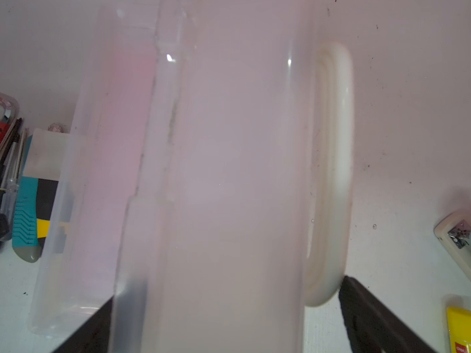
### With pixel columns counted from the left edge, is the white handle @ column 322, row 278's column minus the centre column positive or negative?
positive

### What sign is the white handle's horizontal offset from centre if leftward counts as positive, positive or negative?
negative

